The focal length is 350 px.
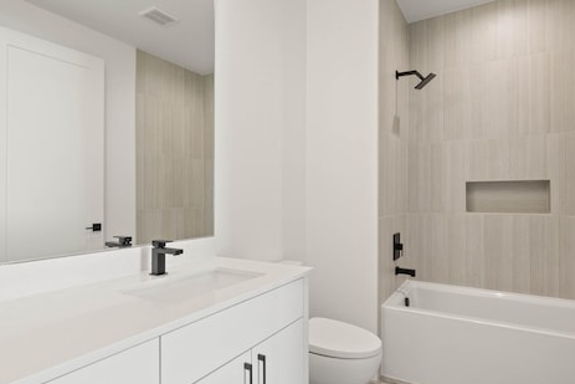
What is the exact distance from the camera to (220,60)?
69.1 inches

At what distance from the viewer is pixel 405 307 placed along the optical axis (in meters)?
2.32

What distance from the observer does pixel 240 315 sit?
3.68 ft

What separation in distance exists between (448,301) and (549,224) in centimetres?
89

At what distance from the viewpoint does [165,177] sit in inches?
60.9

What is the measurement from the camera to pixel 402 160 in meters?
2.74

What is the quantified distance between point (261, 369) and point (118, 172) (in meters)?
0.88

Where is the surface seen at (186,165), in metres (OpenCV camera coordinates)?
(-0.45, -0.12, 1.63)

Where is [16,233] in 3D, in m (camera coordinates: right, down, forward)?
(-0.80, 0.12, 1.08)

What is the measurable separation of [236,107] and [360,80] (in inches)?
35.8

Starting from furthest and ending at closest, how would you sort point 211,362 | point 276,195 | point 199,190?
point 276,195 > point 199,190 > point 211,362

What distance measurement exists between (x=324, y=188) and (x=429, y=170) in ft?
3.22

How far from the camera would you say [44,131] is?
113cm

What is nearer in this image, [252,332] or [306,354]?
[252,332]

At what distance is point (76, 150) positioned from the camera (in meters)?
1.21

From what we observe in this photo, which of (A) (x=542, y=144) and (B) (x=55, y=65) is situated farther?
(A) (x=542, y=144)

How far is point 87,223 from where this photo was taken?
1258 mm

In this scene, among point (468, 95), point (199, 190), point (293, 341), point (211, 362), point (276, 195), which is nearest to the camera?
point (211, 362)

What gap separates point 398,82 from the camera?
8.74ft

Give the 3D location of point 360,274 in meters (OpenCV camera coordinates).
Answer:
(0.48, 0.54, 2.29)

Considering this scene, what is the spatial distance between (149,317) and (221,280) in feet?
1.96

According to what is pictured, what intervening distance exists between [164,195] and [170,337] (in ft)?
2.55

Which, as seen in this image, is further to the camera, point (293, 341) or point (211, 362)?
point (293, 341)
